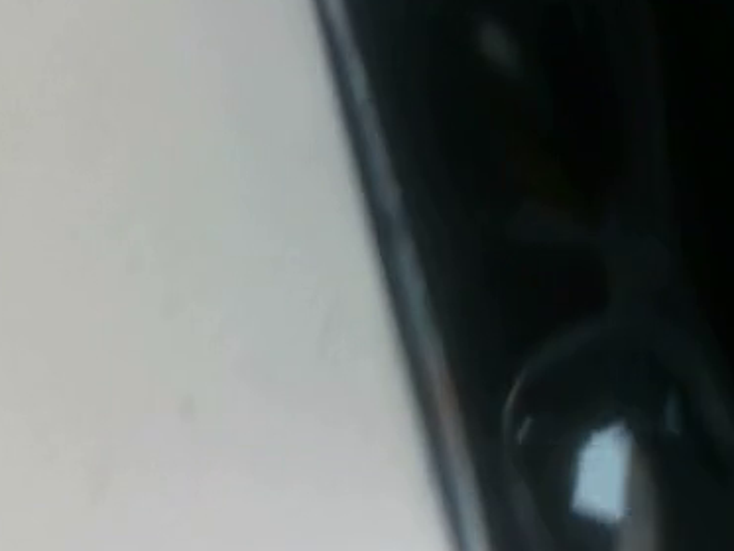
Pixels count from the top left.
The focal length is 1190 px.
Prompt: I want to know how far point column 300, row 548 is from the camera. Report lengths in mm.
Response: 226 mm.

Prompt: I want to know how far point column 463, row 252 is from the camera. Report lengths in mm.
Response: 215 mm.

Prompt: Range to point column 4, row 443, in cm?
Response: 22.1 cm.

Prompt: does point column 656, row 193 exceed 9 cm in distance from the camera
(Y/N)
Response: Y.

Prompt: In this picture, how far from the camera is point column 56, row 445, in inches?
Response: 8.7 in.

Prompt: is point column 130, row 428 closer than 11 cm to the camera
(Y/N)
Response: N.

